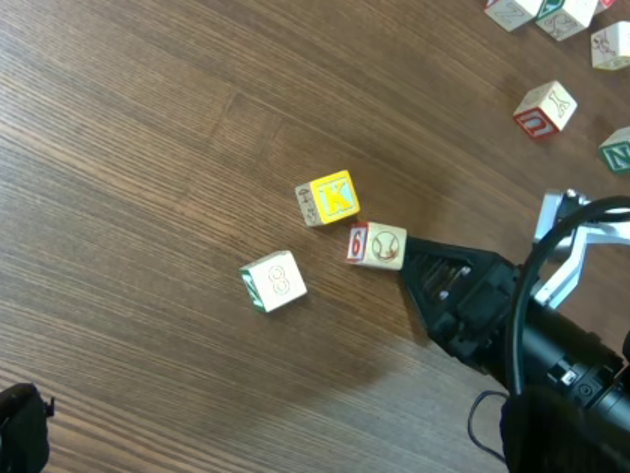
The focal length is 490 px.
Camera distance of the baseball cube at x=545, y=110?
38.1 cm
How far is the pale cube at x=272, y=275 from the end of the gripper fingers?
21.1 cm
Work out how far the gripper fingertips are from the yellow cube at x=329, y=201.
23.5 cm
In which direction and by how much should the end effector translate sideways to align with the baseball cube at x=545, y=110?
right by 20.5 cm
